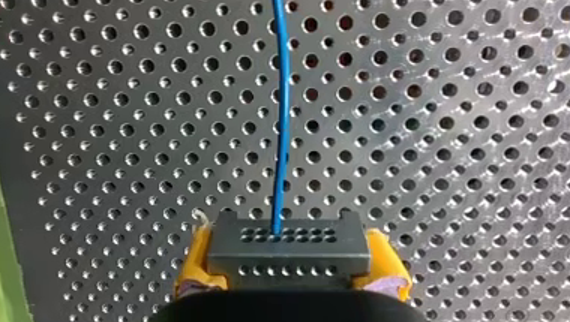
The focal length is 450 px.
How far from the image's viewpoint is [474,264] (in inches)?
12.06

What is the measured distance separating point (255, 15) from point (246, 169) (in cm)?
9.6

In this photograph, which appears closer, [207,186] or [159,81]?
[159,81]

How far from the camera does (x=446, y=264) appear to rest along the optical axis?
30.8 centimetres

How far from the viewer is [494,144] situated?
0.912 ft

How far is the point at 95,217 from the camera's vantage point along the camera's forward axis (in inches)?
12.54

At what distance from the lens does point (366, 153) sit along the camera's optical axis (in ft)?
0.940

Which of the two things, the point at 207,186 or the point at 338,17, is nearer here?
the point at 338,17

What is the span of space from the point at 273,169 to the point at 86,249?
0.153m

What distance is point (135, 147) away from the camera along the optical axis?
0.298 meters

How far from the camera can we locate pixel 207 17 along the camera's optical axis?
26.7cm

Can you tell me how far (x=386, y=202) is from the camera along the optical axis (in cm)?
29.7

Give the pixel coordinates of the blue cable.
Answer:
[284,120]

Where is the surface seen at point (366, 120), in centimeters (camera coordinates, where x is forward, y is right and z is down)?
(27.9, 5.0, -2.5)

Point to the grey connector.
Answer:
(288, 247)

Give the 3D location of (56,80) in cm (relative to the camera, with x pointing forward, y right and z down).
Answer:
(28.7, -14.4, -5.1)

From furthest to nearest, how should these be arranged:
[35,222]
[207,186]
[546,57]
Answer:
[35,222] → [207,186] → [546,57]

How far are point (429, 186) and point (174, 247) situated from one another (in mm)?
181

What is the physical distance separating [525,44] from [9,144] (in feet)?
1.078
